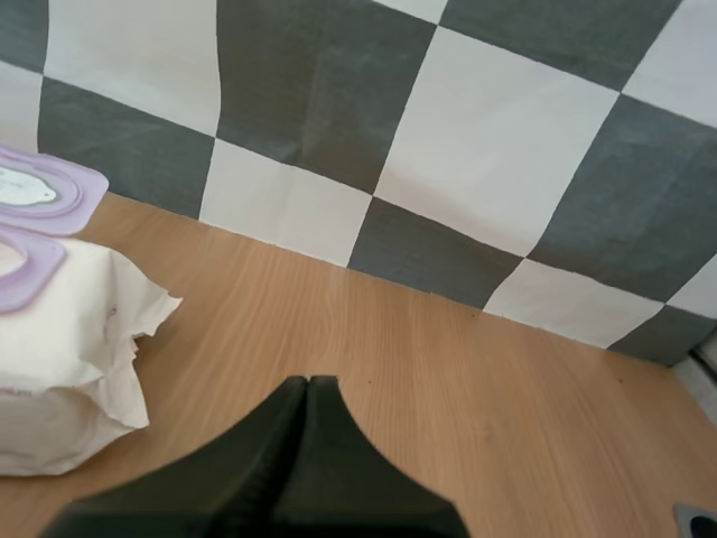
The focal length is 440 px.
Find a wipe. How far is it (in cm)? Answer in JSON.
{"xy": [71, 391], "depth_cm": 17.9}
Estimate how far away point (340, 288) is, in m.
0.416
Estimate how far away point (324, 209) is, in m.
0.422
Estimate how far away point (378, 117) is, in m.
0.353
